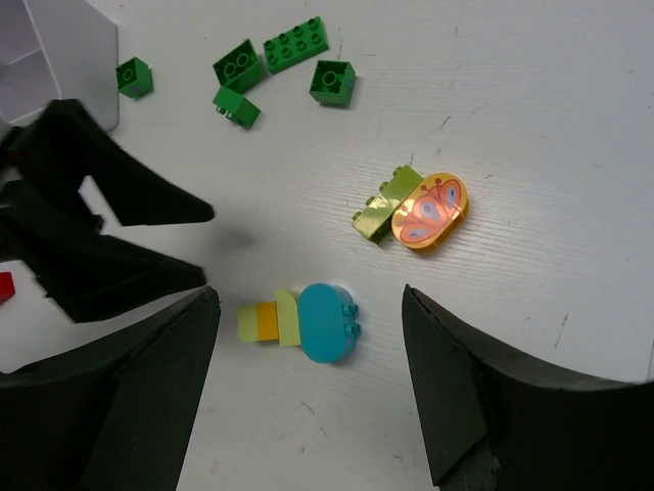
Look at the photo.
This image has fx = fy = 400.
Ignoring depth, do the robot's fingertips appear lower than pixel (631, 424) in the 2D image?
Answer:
No.
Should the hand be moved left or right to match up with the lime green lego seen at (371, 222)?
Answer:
Right.
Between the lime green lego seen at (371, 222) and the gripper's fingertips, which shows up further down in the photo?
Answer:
The gripper's fingertips.
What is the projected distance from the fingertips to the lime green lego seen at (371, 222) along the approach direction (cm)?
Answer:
13.5 cm.
